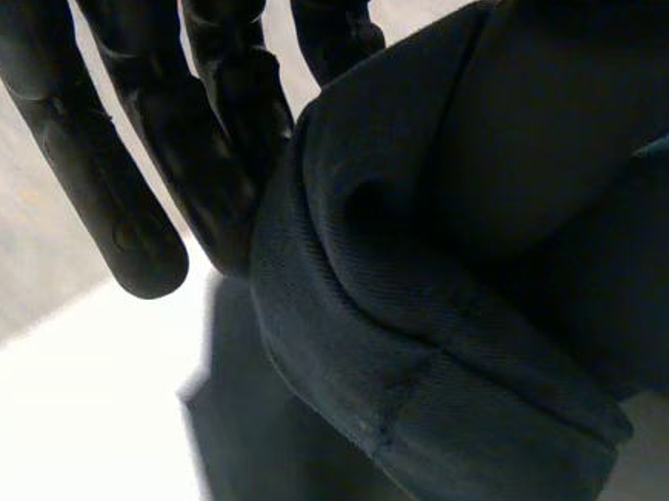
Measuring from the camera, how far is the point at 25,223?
1.900ft

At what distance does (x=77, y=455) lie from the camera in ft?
1.371

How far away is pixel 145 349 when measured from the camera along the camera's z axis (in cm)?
50.5

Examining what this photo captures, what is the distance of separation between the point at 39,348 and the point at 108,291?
88 mm

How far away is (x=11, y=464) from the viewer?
430 millimetres

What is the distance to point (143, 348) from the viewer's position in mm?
507

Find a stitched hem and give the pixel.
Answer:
[465, 418]

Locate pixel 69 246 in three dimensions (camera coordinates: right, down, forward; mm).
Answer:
(-268, -4, 602)

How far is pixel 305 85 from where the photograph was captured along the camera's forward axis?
69.2 cm

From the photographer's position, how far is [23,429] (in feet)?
1.515

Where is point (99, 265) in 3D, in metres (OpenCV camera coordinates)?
(-0.245, 0.015, 0.618)

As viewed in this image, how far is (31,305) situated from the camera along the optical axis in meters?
0.594
